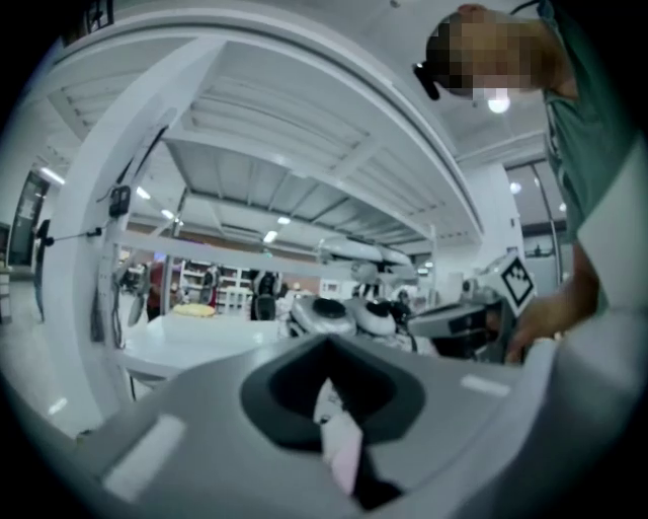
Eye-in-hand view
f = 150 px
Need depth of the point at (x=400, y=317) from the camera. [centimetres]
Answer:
It's about 105.8cm away.
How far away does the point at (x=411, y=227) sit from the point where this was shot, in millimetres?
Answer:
Roughly 1004mm from the viewpoint.
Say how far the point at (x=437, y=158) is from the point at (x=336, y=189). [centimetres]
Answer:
Roughly 164.6cm in a straight line.
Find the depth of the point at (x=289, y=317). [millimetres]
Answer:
Estimated at 813mm.
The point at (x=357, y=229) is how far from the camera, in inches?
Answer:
Looks like 52.0in.
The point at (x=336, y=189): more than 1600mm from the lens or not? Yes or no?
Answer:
No.
